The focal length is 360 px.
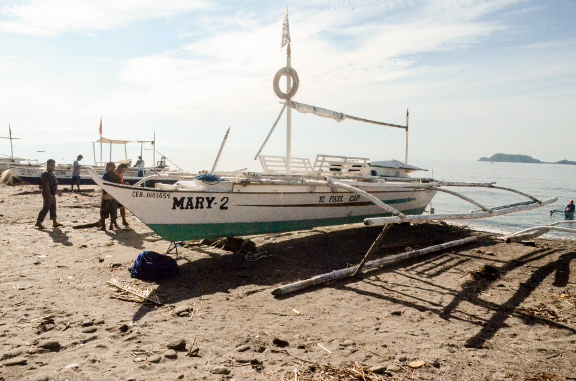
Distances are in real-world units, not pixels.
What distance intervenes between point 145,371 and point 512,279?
7.18 metres

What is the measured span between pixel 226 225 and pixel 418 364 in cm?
591

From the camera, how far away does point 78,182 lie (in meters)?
22.4

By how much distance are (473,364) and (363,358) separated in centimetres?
124

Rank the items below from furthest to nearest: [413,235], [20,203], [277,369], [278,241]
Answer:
[20,203], [413,235], [278,241], [277,369]

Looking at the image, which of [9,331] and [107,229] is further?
[107,229]

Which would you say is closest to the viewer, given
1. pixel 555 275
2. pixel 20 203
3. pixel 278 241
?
pixel 555 275

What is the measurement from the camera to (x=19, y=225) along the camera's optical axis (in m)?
11.6

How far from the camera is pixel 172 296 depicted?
6.21 m

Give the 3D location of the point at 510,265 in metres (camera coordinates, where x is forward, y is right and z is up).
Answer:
(8.66, 5.23, -1.77)

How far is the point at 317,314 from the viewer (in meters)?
5.55

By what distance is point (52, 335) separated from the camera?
4.53 m

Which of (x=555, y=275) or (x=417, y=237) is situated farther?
(x=417, y=237)

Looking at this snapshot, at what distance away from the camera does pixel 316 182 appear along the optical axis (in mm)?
9161

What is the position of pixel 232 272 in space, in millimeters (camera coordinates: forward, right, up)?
(7771, -1189, -1760)

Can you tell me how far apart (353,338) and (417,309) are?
5.33ft

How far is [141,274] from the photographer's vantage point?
22.7ft

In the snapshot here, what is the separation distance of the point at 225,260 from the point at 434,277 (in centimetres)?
468

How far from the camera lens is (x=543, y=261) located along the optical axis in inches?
356

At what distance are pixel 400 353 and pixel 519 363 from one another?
1.33 meters

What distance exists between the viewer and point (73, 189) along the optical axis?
23841 mm

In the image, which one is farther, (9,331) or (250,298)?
(250,298)

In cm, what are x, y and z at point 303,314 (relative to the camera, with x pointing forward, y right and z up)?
(557, 23, -190)
